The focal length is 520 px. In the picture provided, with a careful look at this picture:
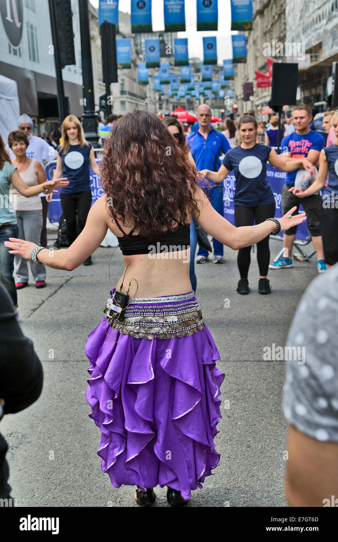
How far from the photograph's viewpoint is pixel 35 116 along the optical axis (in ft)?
63.9

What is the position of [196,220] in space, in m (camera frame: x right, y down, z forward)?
(0.13, -0.25, 2.56)

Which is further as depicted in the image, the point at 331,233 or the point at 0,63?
the point at 0,63

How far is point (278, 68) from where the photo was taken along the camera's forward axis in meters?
9.98

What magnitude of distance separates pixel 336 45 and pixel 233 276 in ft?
64.8

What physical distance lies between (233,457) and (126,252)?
57.4 inches

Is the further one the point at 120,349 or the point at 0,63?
the point at 0,63

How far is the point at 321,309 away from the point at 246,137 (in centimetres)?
545

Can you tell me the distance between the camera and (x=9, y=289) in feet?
17.0

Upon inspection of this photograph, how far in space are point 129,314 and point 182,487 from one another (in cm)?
82

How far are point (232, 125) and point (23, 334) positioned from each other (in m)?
11.4

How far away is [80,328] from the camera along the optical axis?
536 centimetres

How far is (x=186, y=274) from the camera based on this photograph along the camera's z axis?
8.31 feet

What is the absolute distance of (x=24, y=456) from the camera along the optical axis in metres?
3.19

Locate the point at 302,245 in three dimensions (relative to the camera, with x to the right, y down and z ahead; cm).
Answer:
(211, -40, 829)

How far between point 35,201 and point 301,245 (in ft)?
13.6

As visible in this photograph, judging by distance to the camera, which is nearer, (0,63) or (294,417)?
(294,417)

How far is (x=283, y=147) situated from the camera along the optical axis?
24.0ft

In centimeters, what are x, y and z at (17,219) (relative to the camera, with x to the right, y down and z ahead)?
(-196, -67, 677)

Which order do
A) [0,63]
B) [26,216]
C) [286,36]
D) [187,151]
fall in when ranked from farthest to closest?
[286,36], [0,63], [26,216], [187,151]

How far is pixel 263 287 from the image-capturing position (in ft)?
20.9

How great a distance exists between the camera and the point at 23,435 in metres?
3.43

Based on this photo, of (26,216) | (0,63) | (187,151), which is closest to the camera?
(187,151)
